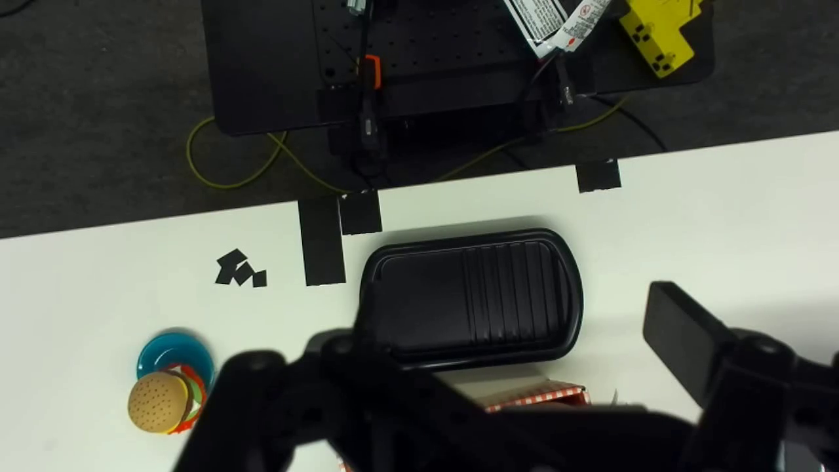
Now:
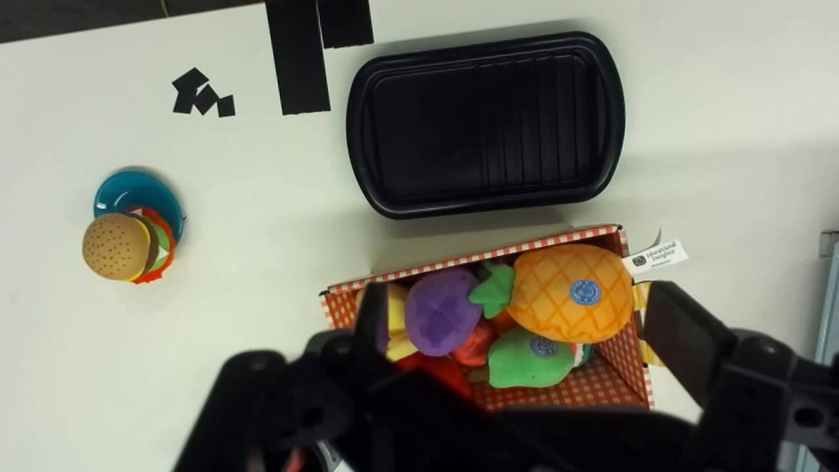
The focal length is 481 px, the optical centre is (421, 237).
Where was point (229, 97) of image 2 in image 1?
[263, 271]
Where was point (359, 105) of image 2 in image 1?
[371, 281]
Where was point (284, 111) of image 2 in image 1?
[308, 283]
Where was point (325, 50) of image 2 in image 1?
[343, 236]
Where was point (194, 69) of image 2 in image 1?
[236, 250]
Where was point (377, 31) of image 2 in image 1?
[385, 223]
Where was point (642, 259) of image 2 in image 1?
hidden
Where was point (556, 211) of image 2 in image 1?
[534, 366]
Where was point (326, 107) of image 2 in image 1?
[343, 280]
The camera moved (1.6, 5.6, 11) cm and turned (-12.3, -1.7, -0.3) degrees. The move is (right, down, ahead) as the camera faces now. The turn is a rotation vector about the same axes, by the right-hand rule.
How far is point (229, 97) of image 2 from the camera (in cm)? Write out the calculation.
Match in image 1: (263, 271)
Lens distortion: small
Corrected for the turn = (263, 271) rotated by (12.3, 1.7, 0.3) degrees = (278, 167)
Disparity in y = 167 - 97 = 70 px
Pixels from centre = 167 - 237 = -70 px
Depth = (focal length * move down - pixels from centre * move ahead) / disparity = (481 * 5.6 - (-70) * 11) / 70 = (2693.6 - (-770)) / 70 = 3463.6 / 70 = 49.5 cm
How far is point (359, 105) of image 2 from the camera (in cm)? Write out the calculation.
Match in image 1: (371, 281)
Lens distortion: small
Corrected for the turn = (371, 281) rotated by (12.3, 1.7, 0.3) degrees = (385, 177)
Disparity in y = 177 - 105 = 72 px
Pixels from centre = 177 - 237 = -60 px
Depth = (focal length * move down - pixels from centre * move ahead) / disparity = (481 * 5.6 - (-60) * 11) / 72 = (2693.6 - (-660)) / 72 = 3353.6 / 72 = 46.6 cm
